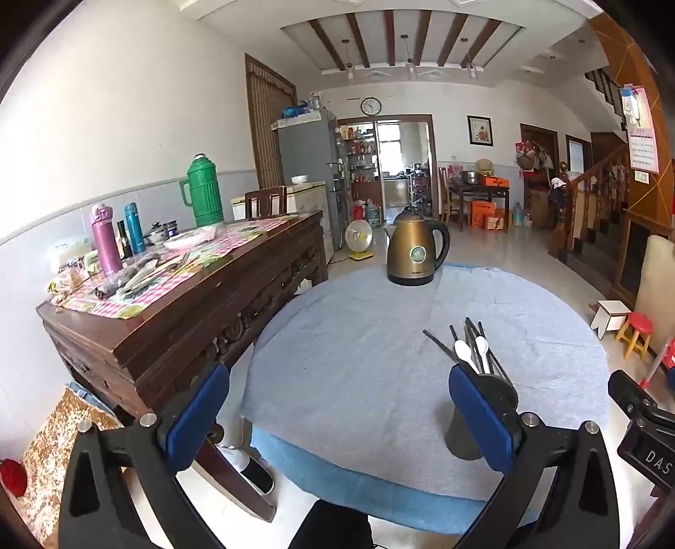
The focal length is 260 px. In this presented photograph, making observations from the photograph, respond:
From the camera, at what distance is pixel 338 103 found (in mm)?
3915

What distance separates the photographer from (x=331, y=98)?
12.717ft

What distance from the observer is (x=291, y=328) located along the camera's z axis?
0.635 metres

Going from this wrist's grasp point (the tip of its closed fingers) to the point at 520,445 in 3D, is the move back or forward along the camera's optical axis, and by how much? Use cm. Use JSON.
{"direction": "back", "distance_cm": 7.1}

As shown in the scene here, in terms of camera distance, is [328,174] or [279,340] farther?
[328,174]

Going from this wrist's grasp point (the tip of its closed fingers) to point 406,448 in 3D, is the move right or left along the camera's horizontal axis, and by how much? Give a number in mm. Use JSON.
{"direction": "right", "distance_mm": 97}

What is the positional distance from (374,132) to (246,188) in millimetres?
3109

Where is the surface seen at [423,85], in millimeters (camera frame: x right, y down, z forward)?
(1577, -3722, 3435)

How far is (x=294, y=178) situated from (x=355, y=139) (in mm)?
2817

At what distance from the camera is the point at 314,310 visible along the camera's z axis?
0.707m

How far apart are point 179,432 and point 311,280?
1027 millimetres

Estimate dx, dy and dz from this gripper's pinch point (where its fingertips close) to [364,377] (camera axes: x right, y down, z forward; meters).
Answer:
(0.051, 0.126, 0.327)

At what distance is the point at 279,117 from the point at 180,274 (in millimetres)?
3349

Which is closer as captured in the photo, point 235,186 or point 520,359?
point 520,359

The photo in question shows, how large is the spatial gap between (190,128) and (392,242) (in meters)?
1.781

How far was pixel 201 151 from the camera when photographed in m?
1.607

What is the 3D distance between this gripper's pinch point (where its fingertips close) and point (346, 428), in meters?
0.287

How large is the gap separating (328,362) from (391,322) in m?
0.193

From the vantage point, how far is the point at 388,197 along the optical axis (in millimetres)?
4842

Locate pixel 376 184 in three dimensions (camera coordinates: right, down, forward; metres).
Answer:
(0.727, -1.974, 4.537)

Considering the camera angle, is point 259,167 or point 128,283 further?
point 259,167

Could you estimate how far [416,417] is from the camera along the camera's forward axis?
1.172 feet

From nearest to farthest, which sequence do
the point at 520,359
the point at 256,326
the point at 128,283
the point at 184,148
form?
1. the point at 520,359
2. the point at 128,283
3. the point at 256,326
4. the point at 184,148

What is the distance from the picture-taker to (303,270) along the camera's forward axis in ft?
3.151

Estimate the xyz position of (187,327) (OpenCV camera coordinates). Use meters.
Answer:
(-0.261, 0.066, 0.398)

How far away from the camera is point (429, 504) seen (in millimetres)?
219

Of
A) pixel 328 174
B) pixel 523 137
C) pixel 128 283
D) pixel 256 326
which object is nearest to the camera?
pixel 128 283
